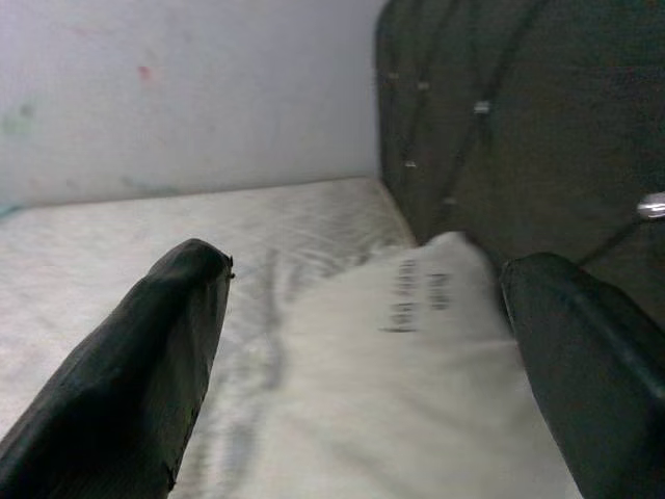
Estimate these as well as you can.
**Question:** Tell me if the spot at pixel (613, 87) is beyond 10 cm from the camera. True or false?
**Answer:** true

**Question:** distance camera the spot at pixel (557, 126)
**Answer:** Its depth is about 37.7 cm.

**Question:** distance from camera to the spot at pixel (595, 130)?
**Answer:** Looks like 32.7 cm.

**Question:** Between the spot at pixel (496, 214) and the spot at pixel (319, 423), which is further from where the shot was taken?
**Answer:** The spot at pixel (496, 214) lies farther out.

